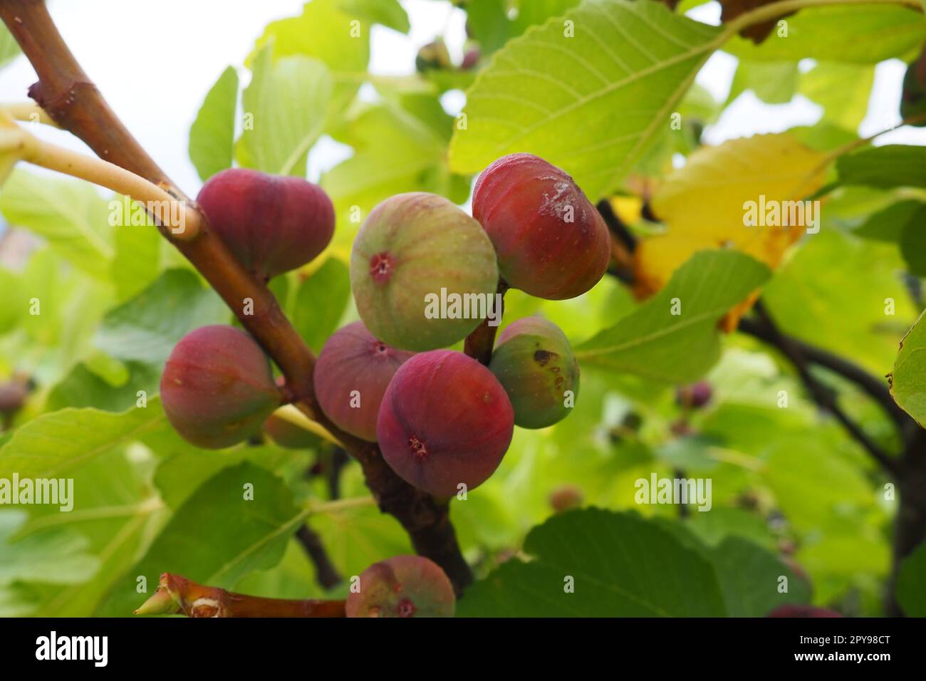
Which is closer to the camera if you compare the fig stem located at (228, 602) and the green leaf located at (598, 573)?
the fig stem
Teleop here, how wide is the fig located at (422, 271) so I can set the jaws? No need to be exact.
around 0.04 meters
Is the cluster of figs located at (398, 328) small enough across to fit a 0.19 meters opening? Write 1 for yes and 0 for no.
1
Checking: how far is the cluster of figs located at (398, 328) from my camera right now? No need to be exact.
around 0.35 meters
